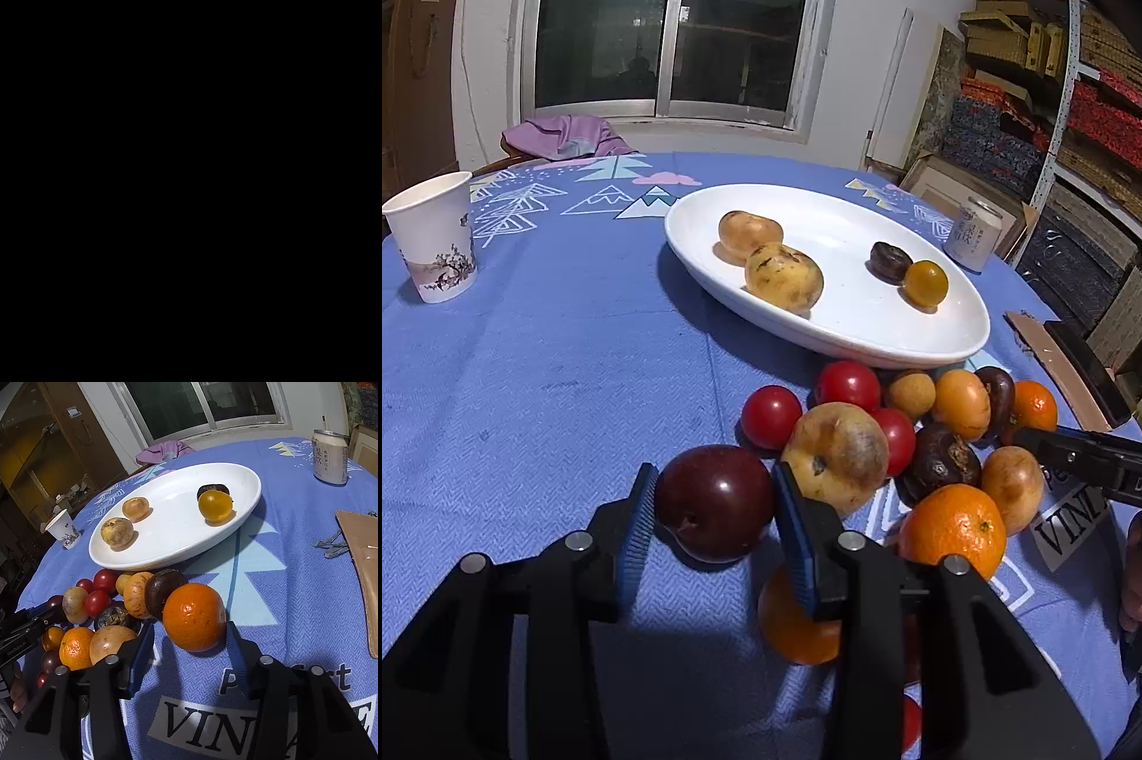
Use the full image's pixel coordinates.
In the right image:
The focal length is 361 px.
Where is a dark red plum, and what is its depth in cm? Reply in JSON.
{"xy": [713, 505], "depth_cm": 10.2}
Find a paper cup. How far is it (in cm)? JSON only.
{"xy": [433, 241], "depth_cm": 17.1}
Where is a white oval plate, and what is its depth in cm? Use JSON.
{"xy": [836, 309], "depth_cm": 22.7}
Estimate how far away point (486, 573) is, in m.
0.061
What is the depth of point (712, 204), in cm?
28.3
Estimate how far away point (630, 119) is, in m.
1.063
